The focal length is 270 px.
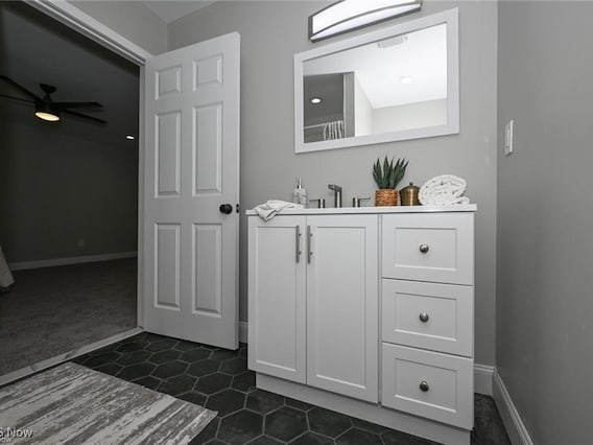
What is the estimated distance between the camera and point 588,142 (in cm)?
61

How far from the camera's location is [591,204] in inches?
23.5

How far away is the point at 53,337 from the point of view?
195cm

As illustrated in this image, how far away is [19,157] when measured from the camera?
4642 millimetres

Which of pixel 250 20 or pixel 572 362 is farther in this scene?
pixel 250 20

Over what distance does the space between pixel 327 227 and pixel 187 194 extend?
120cm

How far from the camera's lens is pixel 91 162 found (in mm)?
5675

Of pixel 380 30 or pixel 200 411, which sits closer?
pixel 200 411

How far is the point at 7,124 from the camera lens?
14.8 feet

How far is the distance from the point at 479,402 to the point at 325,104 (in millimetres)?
1801

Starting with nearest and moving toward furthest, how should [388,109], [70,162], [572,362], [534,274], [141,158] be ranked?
[572,362]
[534,274]
[388,109]
[141,158]
[70,162]

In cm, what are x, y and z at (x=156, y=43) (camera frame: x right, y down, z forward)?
(-115, -147, 227)

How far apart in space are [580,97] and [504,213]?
645 millimetres

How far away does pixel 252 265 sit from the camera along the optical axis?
1374 millimetres

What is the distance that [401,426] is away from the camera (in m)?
1.07

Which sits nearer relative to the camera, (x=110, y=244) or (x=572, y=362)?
(x=572, y=362)

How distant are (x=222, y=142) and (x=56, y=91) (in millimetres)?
3463

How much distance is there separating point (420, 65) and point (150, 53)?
81.0 inches

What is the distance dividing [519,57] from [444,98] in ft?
1.19

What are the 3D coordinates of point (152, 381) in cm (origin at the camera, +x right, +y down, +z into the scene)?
(-75, 83, 145)

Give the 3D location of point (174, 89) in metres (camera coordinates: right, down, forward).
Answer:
(-0.89, -0.98, 2.03)

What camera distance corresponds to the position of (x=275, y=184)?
186 centimetres

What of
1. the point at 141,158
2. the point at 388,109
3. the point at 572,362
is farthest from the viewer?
the point at 141,158
